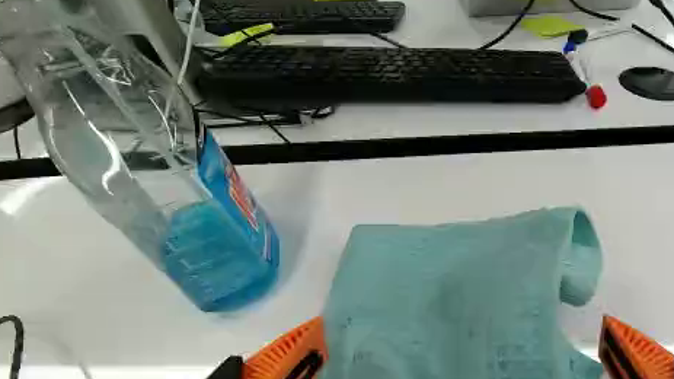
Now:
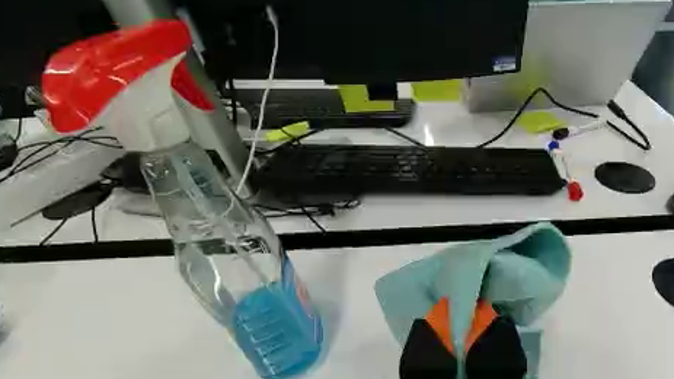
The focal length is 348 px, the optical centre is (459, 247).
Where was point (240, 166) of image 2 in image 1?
[178, 58]
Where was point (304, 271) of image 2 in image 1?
[261, 186]
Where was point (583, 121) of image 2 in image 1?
[602, 25]
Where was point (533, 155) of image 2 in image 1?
[545, 58]
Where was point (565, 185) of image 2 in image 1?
[584, 91]
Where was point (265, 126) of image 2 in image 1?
[225, 33]
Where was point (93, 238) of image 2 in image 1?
[16, 156]
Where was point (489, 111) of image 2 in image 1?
[490, 15]
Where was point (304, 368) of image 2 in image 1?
[255, 296]
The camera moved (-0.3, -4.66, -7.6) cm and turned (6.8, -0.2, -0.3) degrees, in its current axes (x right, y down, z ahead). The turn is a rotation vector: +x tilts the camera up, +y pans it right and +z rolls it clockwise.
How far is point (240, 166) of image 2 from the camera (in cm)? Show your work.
Match in image 1: (178, 58)
Lens distortion: small
Corrected for the turn = (178, 58) rotated by (-6.8, 0.2, 0.3) degrees = (196, 108)
Parallax in y = 108 − 166 = -58 px
Pixels from centre = 108 − 247 = -139 px
Depth = (focal length × move down − pixels from centre × move ahead) ÷ parallax = (348 × (-4.66) − (-139) × (-7.6)) ÷ (-58) = (-1621.68 − 1056.4) ÷ (-58) = -2678.08 ÷ (-58) = 46.2 cm
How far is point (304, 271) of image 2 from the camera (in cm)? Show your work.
Match in image 1: (261, 186)
Lens distortion: small
Corrected for the turn = (261, 186) rotated by (-6.8, 0.2, 0.3) degrees = (266, 227)
Parallax in y = 227 − 271 = -44 px
Pixels from centre = 227 − 247 = -20 px
Depth = (focal length × move down − pixels from centre × move ahead) ÷ parallax = (348 × (-4.66) − (-20) × (-7.6)) ÷ (-44) = (-1621.68 − 152) ÷ (-44) = -1773.68 ÷ (-44) = 40.3 cm
